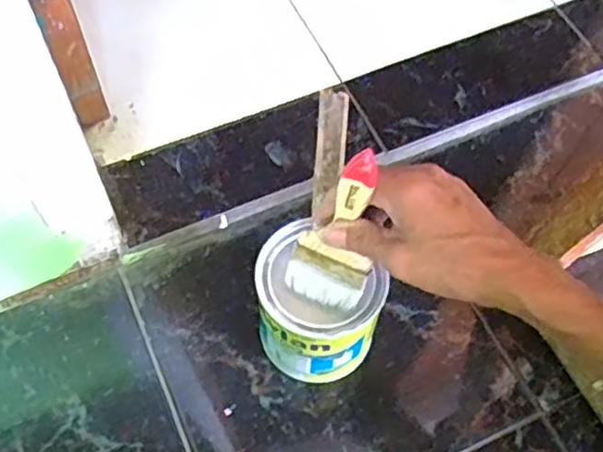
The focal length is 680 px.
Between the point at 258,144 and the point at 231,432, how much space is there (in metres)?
0.302

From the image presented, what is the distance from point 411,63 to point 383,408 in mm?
396

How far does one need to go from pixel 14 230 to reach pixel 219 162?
0.225 m

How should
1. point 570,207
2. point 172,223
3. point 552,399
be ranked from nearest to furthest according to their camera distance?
1. point 570,207
2. point 552,399
3. point 172,223

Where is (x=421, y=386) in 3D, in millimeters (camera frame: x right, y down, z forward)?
(112, 149, 634)

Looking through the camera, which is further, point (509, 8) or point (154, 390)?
point (509, 8)

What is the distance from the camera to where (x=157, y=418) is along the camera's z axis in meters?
0.612

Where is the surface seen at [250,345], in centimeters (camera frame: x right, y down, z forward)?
(-4.9, 11.4, 65.0)

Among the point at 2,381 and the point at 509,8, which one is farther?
the point at 509,8

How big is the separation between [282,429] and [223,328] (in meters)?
0.112

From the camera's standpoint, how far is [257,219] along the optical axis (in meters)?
0.718

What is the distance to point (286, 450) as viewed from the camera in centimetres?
60.1

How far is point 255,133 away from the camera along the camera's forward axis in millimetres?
737

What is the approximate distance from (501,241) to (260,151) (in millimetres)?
381

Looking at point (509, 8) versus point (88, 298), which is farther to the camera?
point (509, 8)

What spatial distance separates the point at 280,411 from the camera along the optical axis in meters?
0.617

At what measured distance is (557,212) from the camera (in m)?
0.586

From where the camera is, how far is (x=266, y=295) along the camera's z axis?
1.788 feet

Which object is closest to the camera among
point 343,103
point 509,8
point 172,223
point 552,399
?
point 343,103

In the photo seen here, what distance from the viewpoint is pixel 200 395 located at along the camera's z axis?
62.2 centimetres

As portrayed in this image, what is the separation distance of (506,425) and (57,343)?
0.423 meters

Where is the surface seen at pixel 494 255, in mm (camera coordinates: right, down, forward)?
(112, 17, 395)

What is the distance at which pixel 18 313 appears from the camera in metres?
0.657
